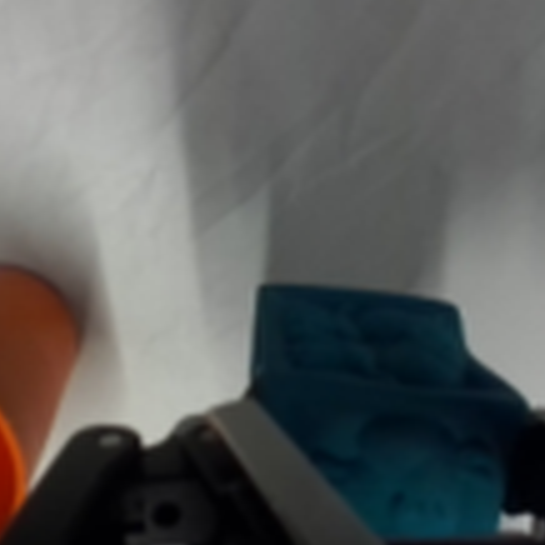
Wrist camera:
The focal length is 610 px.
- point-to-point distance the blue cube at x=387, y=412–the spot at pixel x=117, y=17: 14.9 cm.
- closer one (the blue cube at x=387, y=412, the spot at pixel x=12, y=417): The blue cube at x=387, y=412.
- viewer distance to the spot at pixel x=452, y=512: 12.1 cm.
